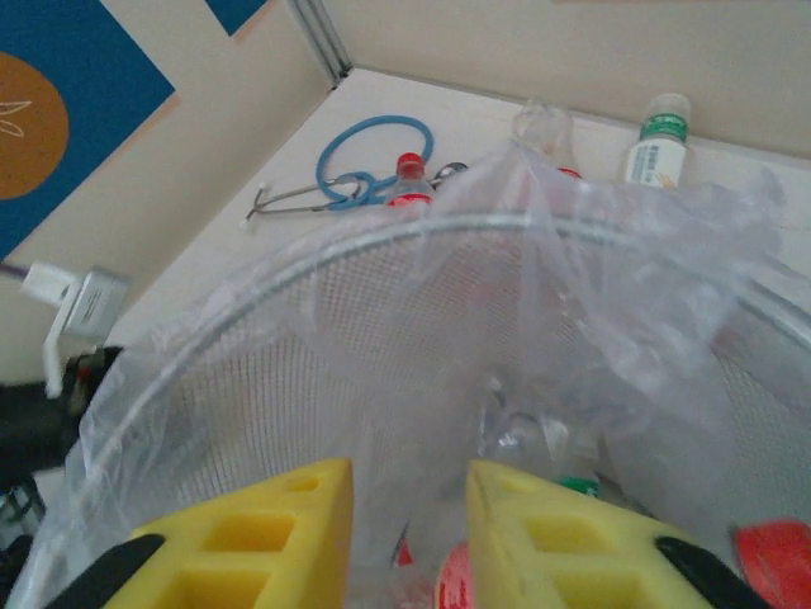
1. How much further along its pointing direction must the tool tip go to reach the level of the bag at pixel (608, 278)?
The bag at pixel (608, 278) is 7.4 centimeters ahead.
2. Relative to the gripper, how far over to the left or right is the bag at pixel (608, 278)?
6.2 centimeters to the right, approximately.
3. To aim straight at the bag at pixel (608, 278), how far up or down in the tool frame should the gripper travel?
About 1.0 centimeters up.
